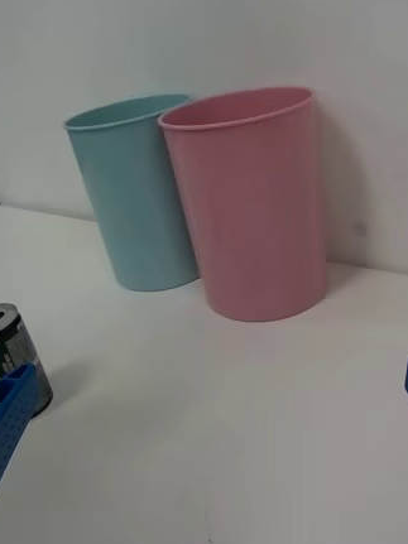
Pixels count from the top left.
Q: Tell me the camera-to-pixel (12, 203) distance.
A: About 110.5 centimeters.
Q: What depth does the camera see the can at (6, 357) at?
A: About 44.6 centimeters.
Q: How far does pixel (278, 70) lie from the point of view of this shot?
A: About 54.6 centimeters.
